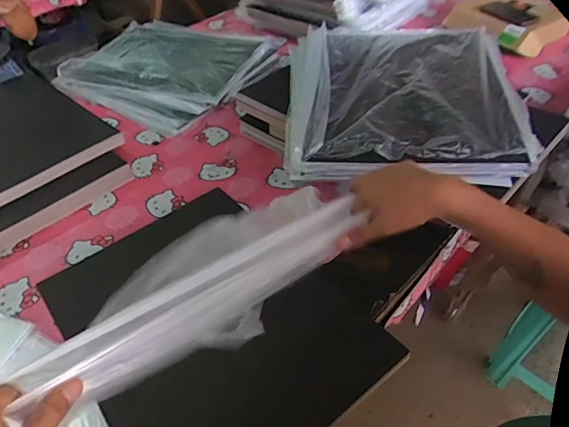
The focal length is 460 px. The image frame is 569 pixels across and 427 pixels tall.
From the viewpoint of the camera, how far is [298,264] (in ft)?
1.64

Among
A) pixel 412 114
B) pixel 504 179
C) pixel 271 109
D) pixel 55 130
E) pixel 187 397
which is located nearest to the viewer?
pixel 187 397

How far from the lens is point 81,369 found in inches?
14.84

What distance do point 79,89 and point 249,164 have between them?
0.67m

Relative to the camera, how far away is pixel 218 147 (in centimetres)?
115.2

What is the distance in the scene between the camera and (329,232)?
0.53m

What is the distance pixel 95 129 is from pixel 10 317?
504 millimetres

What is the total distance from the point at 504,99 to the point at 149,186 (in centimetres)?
78.5

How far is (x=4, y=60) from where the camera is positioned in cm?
145.8

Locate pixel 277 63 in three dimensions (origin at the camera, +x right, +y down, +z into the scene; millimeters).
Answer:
(-22, -487, 1499)

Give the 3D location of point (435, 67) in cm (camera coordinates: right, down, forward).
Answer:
(35.3, -34.3, 108.1)

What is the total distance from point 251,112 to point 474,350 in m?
1.31

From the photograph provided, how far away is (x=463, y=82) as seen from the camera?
101.7cm

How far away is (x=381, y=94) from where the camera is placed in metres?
0.99

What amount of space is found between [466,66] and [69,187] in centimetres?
95.2

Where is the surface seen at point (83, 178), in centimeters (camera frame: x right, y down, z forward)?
(-45.3, -7.8, 104.0)

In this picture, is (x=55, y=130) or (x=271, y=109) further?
(x=55, y=130)

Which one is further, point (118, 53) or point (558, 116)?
point (118, 53)

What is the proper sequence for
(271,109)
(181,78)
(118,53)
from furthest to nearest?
(118,53), (181,78), (271,109)

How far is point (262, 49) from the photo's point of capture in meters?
1.57

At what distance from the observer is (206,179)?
1.05 meters

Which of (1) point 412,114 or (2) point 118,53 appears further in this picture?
(2) point 118,53

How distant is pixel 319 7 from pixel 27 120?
92.2 centimetres
